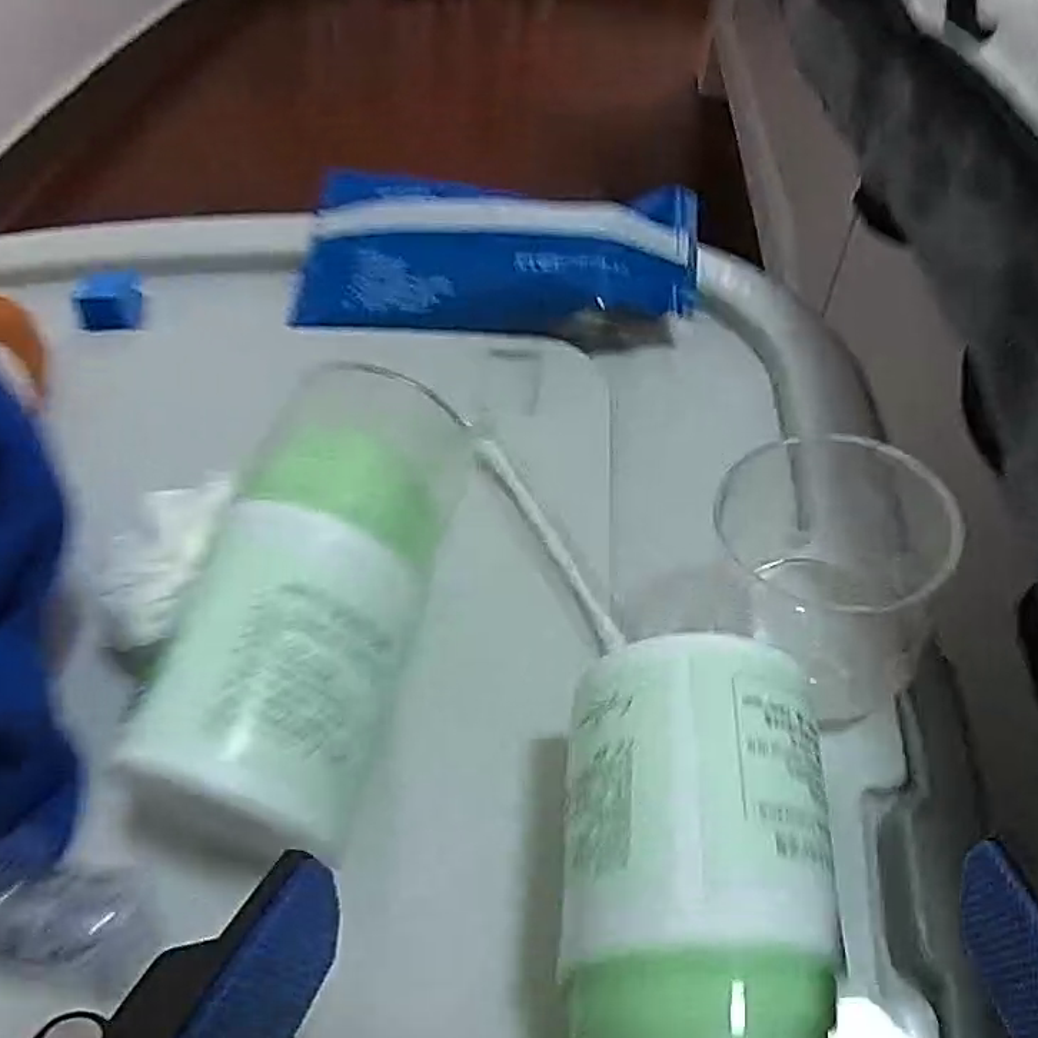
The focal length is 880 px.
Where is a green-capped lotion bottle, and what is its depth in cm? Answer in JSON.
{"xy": [698, 891], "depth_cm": 12.4}
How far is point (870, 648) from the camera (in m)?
0.17
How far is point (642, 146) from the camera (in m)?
1.10
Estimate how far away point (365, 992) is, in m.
0.15
